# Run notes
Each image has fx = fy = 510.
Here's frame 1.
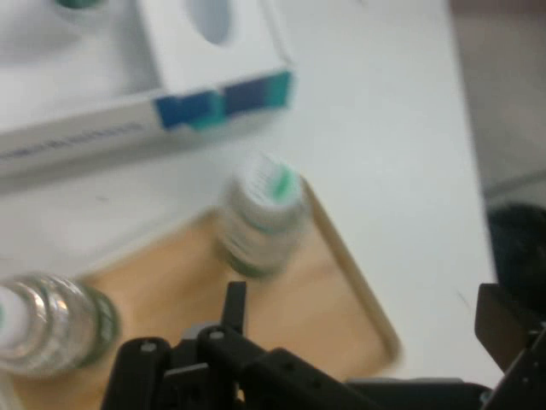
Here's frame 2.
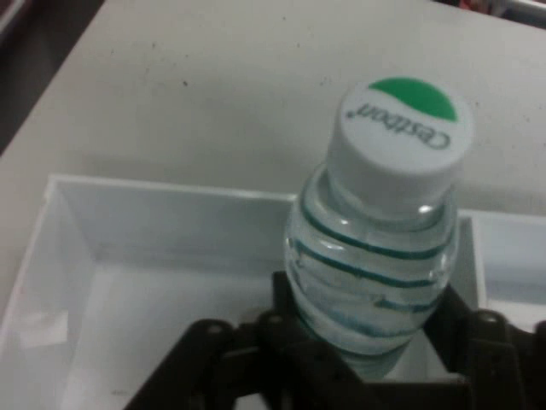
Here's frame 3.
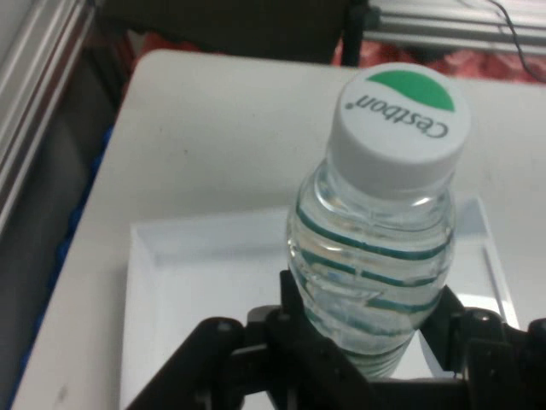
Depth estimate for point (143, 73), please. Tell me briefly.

Roughly 24.5 inches from the viewpoint.

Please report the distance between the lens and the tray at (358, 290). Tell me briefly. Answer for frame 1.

The tray at (358, 290) sits about 17.8 inches away.

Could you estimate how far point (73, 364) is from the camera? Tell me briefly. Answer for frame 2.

Maybe 11.0 inches.

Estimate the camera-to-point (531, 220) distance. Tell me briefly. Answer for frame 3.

Around 20.2 inches.

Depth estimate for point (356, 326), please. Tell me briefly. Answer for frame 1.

It's roughly 17.5 inches from the lens.

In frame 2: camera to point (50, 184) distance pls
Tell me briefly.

9.6 inches, roughly.

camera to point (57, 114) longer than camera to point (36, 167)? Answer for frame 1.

No.

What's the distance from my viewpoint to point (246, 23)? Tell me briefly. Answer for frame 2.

The camera is 15.7 inches from point (246, 23).

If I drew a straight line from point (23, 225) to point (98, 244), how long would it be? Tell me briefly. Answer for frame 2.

I get 2.2 inches.

